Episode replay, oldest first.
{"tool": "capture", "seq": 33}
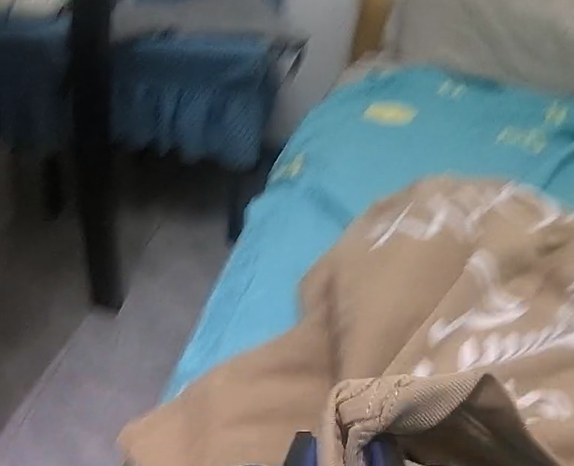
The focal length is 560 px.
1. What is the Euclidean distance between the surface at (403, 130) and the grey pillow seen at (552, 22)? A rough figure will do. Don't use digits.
fifty-three centimetres
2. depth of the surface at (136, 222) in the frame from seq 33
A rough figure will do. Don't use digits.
one hundred twenty-seven centimetres
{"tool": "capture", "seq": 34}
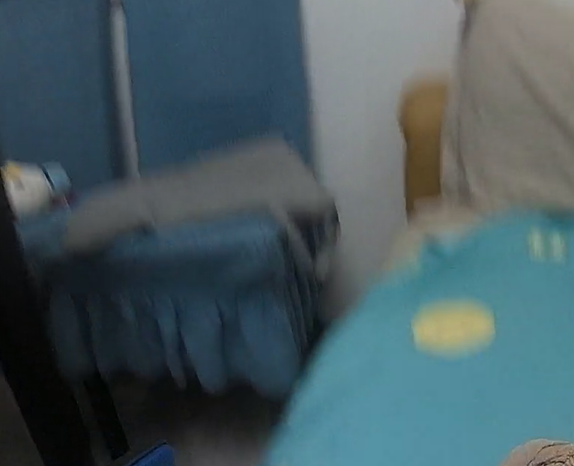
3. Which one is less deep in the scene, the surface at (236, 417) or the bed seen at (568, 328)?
the bed seen at (568, 328)
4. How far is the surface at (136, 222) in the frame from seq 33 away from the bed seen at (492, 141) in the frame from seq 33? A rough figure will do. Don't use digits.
eighty-two centimetres
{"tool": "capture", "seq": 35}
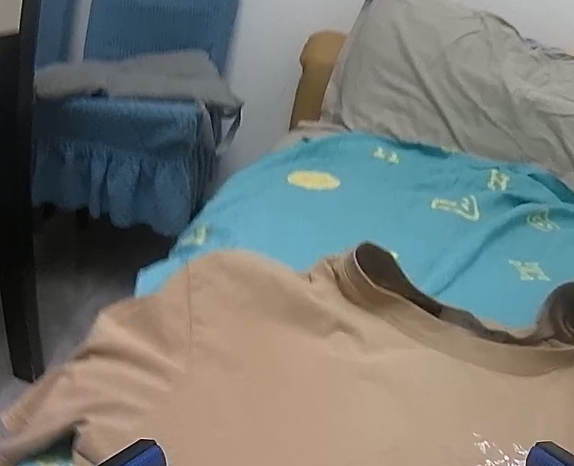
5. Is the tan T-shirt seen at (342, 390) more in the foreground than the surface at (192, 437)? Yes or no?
no
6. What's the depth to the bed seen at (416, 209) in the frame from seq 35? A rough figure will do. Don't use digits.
seventy-two centimetres
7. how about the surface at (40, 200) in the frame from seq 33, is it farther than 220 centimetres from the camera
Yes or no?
no
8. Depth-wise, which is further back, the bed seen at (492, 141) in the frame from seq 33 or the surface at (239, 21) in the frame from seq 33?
the surface at (239, 21) in the frame from seq 33
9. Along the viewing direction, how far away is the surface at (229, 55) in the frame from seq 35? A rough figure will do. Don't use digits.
one hundred twenty-eight centimetres
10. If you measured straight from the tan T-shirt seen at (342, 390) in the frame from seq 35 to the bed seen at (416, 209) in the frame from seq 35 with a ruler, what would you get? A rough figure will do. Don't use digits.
forty-two centimetres
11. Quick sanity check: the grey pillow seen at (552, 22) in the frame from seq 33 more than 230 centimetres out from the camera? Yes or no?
no
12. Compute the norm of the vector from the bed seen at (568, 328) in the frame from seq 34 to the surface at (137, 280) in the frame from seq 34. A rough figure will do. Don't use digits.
fifty-five centimetres
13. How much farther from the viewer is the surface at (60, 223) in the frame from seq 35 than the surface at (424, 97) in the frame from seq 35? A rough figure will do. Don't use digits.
thirty-seven centimetres
